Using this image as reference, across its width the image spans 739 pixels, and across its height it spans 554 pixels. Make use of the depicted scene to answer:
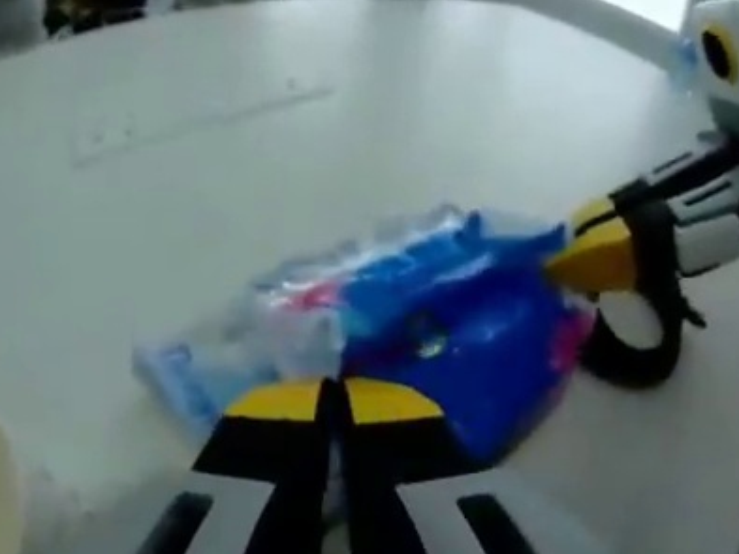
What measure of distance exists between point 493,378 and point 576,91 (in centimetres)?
66.8

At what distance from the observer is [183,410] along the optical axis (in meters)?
0.15

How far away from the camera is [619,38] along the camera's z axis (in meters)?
1.59

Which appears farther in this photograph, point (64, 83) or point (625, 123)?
point (625, 123)

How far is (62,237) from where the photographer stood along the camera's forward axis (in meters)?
0.22

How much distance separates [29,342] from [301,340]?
0.17m

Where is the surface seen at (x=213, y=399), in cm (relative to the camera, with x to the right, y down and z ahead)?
(-6.5, 5.4, 15.7)

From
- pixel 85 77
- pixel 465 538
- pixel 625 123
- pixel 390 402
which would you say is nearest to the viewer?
pixel 465 538

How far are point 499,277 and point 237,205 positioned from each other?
189 millimetres

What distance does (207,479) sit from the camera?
6.8 centimetres

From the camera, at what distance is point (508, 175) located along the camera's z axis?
0.35 m

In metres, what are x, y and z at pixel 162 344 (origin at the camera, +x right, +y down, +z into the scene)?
(-0.106, 0.039, 0.188)

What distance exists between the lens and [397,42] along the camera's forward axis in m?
0.63

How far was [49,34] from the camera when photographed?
1198 millimetres

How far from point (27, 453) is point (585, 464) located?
10.89 inches

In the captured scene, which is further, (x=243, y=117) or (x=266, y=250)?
(x=243, y=117)

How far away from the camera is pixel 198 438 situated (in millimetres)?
159

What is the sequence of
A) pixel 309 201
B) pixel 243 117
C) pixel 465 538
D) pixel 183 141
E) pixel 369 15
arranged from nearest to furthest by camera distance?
pixel 465 538 → pixel 309 201 → pixel 183 141 → pixel 243 117 → pixel 369 15

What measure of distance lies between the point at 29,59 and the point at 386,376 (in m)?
0.86

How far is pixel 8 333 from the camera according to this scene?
0.16m

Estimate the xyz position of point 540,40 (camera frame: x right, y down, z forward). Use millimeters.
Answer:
(508, -640, 913)

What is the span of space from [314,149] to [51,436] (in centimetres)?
29.7

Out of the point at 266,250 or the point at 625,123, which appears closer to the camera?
the point at 266,250
